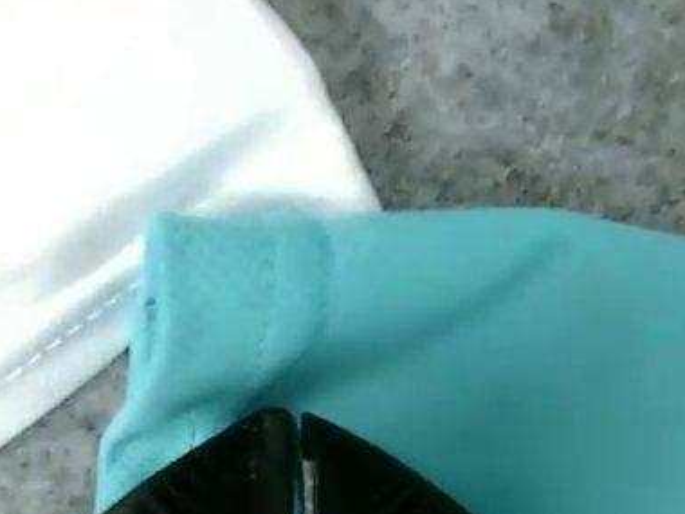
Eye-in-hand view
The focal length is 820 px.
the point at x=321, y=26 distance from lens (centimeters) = 11.2
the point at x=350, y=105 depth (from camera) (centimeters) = 11.4
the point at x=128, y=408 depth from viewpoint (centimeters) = 11.5
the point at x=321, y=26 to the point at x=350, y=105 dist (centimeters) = 1.1
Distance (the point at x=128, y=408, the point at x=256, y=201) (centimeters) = 3.5
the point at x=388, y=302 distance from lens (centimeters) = 11.3
